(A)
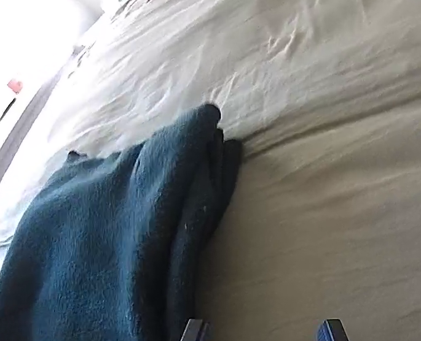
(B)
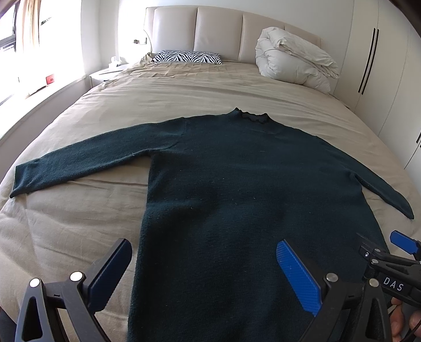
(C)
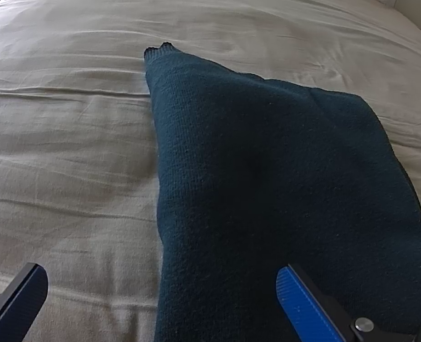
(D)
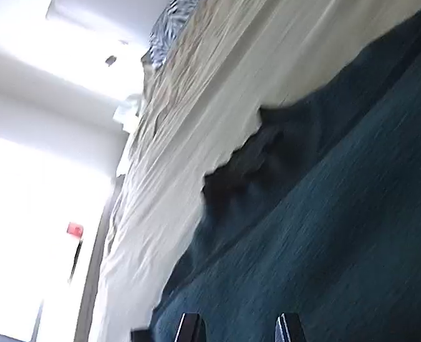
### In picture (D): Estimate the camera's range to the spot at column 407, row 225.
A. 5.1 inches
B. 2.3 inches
A. 5.1 inches

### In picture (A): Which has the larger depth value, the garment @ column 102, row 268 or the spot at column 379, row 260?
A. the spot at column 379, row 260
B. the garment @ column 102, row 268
B. the garment @ column 102, row 268

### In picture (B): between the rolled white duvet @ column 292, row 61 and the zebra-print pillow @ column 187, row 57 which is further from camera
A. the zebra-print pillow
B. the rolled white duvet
A. the zebra-print pillow

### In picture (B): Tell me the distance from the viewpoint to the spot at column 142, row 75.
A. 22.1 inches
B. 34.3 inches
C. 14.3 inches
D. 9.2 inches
B. 34.3 inches

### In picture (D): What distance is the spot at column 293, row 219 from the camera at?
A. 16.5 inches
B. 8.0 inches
B. 8.0 inches

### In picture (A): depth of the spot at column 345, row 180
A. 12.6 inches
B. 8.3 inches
B. 8.3 inches

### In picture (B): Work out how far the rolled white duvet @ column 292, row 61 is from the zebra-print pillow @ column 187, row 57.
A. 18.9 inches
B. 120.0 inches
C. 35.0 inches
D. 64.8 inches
C. 35.0 inches

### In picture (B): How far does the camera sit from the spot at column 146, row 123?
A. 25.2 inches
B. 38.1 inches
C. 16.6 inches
C. 16.6 inches

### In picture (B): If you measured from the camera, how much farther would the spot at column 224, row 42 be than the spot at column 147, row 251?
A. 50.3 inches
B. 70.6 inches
A. 50.3 inches

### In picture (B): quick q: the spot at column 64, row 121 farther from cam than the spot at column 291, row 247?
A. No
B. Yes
B. Yes

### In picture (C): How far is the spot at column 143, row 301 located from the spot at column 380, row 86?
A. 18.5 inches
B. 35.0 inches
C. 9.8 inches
A. 18.5 inches

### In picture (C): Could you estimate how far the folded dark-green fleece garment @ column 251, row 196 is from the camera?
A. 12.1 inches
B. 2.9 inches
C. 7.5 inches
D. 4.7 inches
C. 7.5 inches

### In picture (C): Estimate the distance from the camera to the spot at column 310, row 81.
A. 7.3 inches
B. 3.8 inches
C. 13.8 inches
C. 13.8 inches

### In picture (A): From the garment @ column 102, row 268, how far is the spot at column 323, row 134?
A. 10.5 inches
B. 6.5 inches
B. 6.5 inches

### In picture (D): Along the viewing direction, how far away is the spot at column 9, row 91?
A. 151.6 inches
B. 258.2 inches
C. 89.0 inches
C. 89.0 inches

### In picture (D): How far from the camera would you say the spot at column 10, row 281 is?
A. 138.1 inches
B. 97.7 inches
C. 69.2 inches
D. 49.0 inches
B. 97.7 inches

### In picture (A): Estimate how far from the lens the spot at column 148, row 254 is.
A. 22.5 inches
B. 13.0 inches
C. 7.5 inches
C. 7.5 inches

